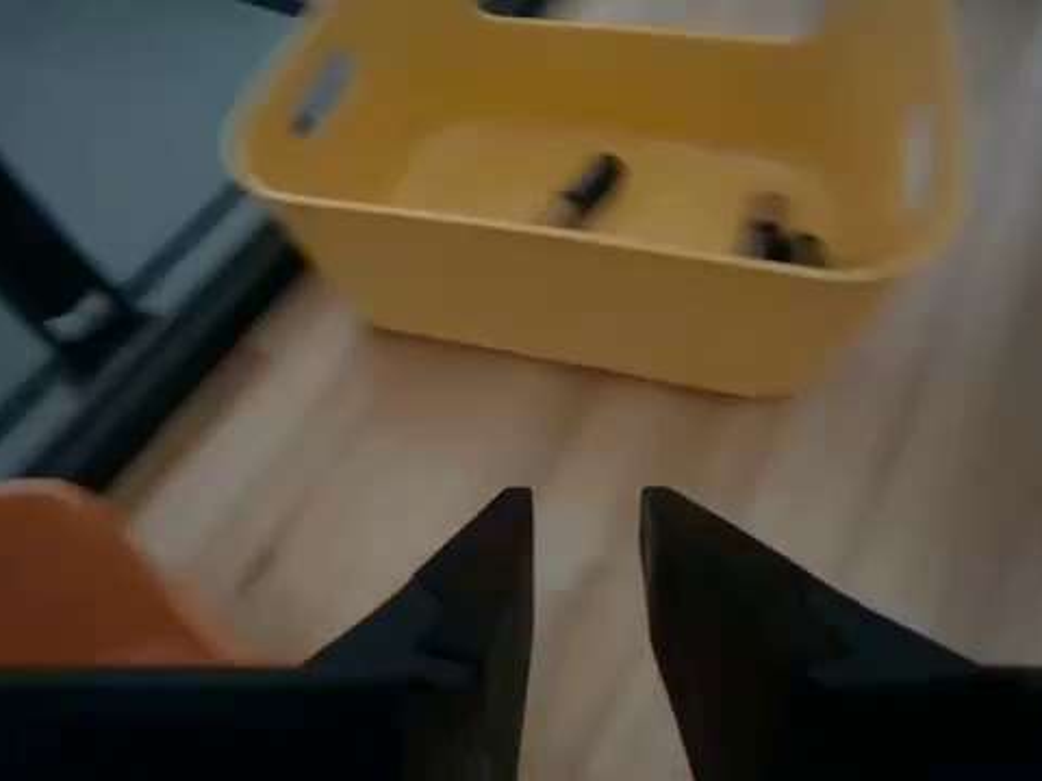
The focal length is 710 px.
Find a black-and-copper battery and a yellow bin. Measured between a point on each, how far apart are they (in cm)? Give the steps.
Black-and-copper battery: at (582, 198), depth ~ 27.6 cm
Yellow bin: at (422, 120), depth ~ 30.1 cm
Gap in the image plane ~ 7.8 cm
Depth gap = 30.1 - 27.6 = 2.5 cm
Distance = sqrt(gap in the image plane**2 + depth gap**2) = sqrt(7.8**2 + 2.5**2) = 8.2 cm
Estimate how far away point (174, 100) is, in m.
1.748
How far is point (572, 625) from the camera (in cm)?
20.4
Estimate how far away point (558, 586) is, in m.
0.210
